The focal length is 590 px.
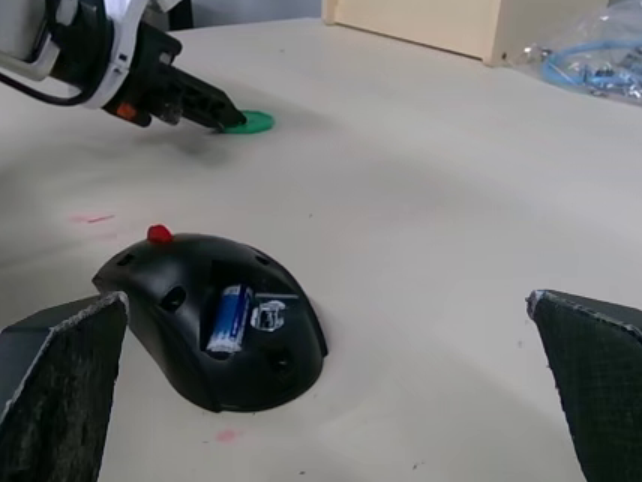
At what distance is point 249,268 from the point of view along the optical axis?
0.737 ft

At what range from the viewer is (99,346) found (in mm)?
85

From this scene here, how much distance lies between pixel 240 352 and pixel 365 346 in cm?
5.3

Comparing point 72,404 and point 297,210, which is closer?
point 72,404

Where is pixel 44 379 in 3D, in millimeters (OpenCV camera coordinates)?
(-32, 16, 66)

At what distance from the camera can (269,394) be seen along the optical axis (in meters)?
0.195

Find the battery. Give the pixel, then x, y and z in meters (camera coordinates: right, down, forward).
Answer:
(230,320), at (-0.032, 0.028, 0.205)

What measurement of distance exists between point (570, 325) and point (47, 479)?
76 millimetres

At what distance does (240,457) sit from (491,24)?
536 millimetres

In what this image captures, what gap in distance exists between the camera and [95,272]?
10.42 inches

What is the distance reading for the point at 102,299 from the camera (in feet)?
0.294

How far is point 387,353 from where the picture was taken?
0.728ft

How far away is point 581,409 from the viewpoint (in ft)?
0.294

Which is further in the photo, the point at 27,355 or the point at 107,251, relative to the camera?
the point at 107,251

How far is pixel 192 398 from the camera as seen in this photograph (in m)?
0.195

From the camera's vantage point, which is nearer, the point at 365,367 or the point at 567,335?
the point at 567,335

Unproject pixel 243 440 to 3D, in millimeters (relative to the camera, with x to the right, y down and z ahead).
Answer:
(-25, 63, 182)
